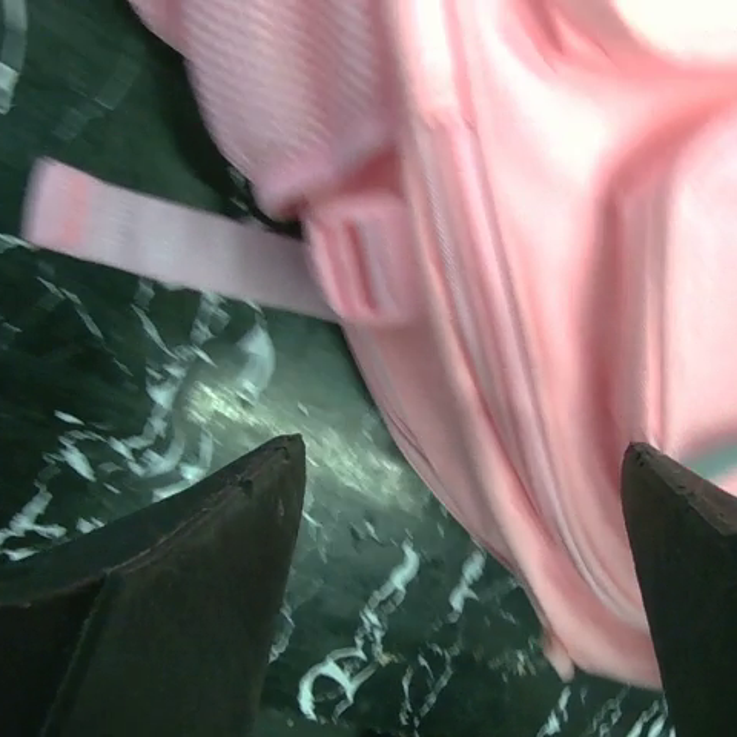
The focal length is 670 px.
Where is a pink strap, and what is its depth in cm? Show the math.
Pixel: (126, 231)
Edge pixels: (172, 284), (195, 209)
Span in pixels = sqrt((195 - 172)**2 + (284 - 209)**2) = 78 px
True span ~ 2.7 cm
Depth = focal length * true span / span in pixels = 670 * 2.7 / 78 = 23.2 cm
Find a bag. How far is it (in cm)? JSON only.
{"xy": [684, 218], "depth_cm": 15.8}
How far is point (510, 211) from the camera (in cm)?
15.5
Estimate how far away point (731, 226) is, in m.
0.17
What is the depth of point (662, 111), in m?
0.16
